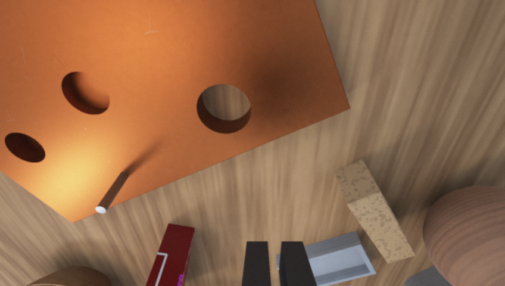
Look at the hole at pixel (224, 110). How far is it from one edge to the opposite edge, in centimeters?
2.7

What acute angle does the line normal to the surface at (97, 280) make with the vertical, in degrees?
52

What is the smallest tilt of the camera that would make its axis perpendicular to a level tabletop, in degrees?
34

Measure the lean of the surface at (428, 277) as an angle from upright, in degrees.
0

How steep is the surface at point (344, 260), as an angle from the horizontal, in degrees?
0

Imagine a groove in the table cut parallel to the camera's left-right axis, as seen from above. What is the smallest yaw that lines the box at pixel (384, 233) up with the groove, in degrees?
55

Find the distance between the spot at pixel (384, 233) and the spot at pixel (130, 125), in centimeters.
15.6

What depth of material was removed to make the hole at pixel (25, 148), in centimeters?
1.1

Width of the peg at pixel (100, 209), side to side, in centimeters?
0.5

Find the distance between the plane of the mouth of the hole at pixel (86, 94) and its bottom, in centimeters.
0.8

